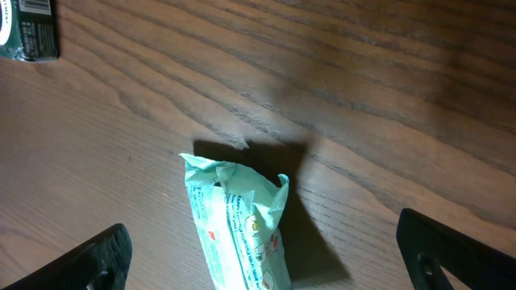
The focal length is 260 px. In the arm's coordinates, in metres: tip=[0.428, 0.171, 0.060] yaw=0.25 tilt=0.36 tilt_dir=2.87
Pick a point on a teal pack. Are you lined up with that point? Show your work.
Teal pack: at (237, 200)
Going straight down, the gripper lands at: (288, 179)
Gap right in the image ≈ -0.021 m
Gap up in the image ≈ -0.004 m
Image right, in the arm's axes = (cos(yaw), sin(yaw)) = (cos(0.25), sin(0.25)) = (0.969, 0.247)
Image up, in the arm's axes = (-sin(yaw), cos(yaw)) = (-0.247, 0.969)
Move = gap right × image right + gap up × image up = -0.021 × (0.969, 0.247) + (-0.004) × (-0.247, 0.969) = (-0.019, -0.009) m
Target = tip + move = (0.428, 0.171) + (-0.019, -0.009) = (0.409, 0.162) m
Distance to move = √((-0.019)² + (-0.009)²) = 0.021 m
Lined up (within 0.02 m)? 0.021 ≥ 0.02, so no
